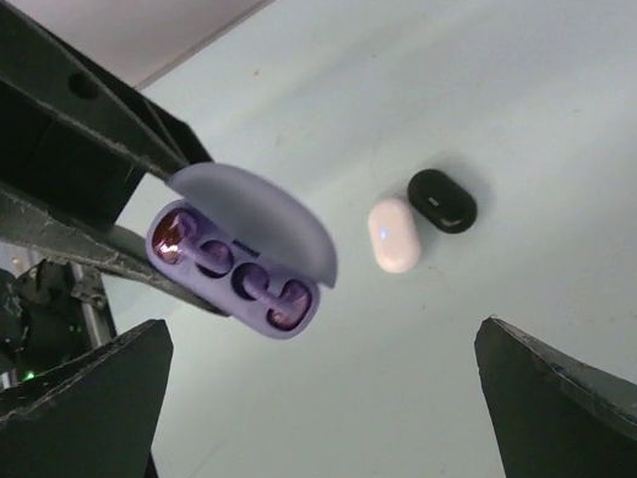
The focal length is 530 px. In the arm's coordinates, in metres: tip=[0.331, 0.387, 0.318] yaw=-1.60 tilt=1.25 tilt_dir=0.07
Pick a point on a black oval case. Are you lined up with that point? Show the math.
Black oval case: at (442, 201)
Where the gripper would land if lowered straight down: (439, 414)
Gap right in the image ≈ 0.018 m
Gap up in the image ≈ 0.169 m
Image right, in the arm's axes = (cos(yaw), sin(yaw)) = (cos(-1.60), sin(-1.60)) = (-0.029, -1.000)
Image up, in the arm's axes = (-sin(yaw), cos(yaw)) = (1.000, -0.029)
Move = gap right * image right + gap up * image up = 0.018 * (-0.029, -1.000) + 0.169 * (1.000, -0.029) = (0.168, -0.023) m
New position = tip + move = (0.331, 0.387) + (0.168, -0.023) = (0.499, 0.364) m
Distance to move = sqrt(0.168^2 + (-0.023)^2) = 0.170 m
Lined up (within 0.02 m)? 0.170 >= 0.02, so no
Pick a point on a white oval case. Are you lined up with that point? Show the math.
White oval case: at (395, 233)
Where the gripper would land if lowered straight down: (439, 414)
Gap right in the image ≈ -0.023 m
Gap up in the image ≈ 0.145 m
Image right, in the arm's axes = (cos(yaw), sin(yaw)) = (cos(-1.60), sin(-1.60)) = (-0.029, -1.000)
Image up, in the arm's axes = (-sin(yaw), cos(yaw)) = (1.000, -0.029)
Move = gap right * image right + gap up * image up = -0.023 * (-0.029, -1.000) + 0.145 * (1.000, -0.029) = (0.146, 0.019) m
New position = tip + move = (0.331, 0.387) + (0.146, 0.019) = (0.477, 0.406) m
Distance to move = sqrt(0.146^2 + 0.019^2) = 0.147 m
Lined up (within 0.02 m)? 0.147 >= 0.02, so no
